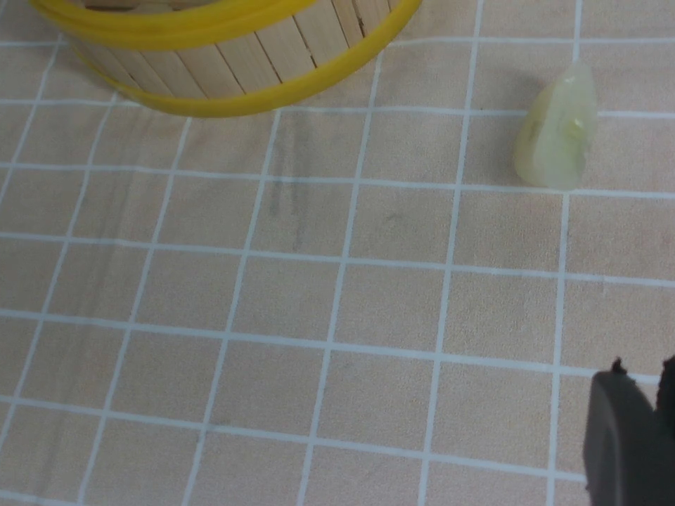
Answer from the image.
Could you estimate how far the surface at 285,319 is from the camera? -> 0.294 meters.
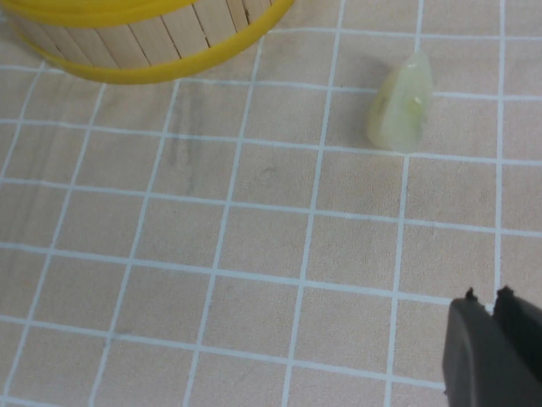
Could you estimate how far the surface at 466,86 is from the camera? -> 0.302 meters.
